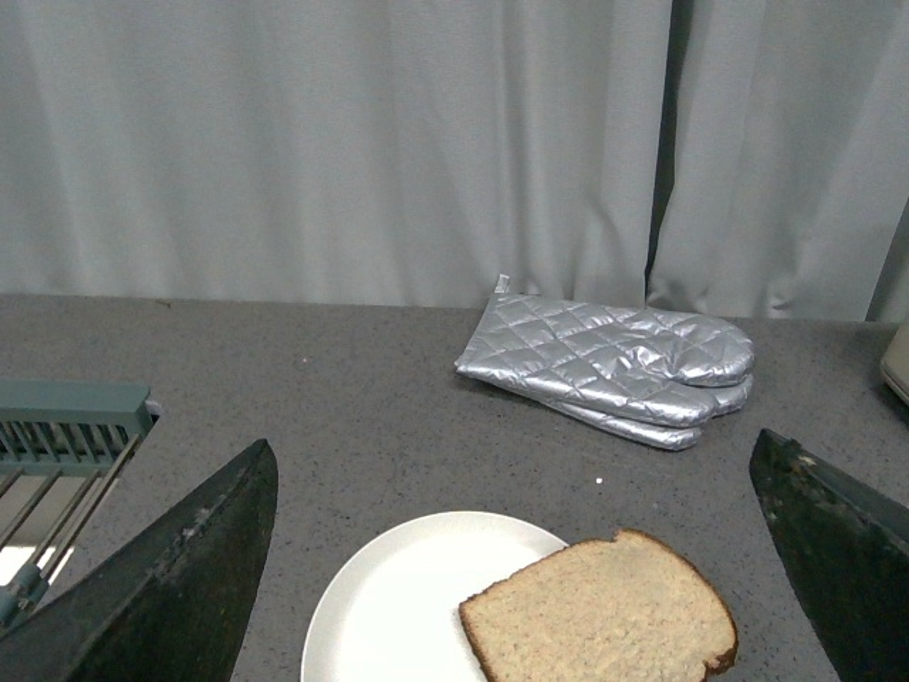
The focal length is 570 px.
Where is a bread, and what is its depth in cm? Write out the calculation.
Location: (597, 618)
Opposite edges: (460, 605), (726, 605)
Size in the image = 726 - 460 = 266 px
Physical size ≈ 15.3 cm
Depth = focal length * physical size / size in the image = 570 * 15.3 / 266 = 32.8 cm
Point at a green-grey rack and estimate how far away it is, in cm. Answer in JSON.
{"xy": [64, 434], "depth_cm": 48.9}
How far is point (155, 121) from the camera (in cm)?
55.2
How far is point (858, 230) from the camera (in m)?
0.593
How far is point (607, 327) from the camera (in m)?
0.553
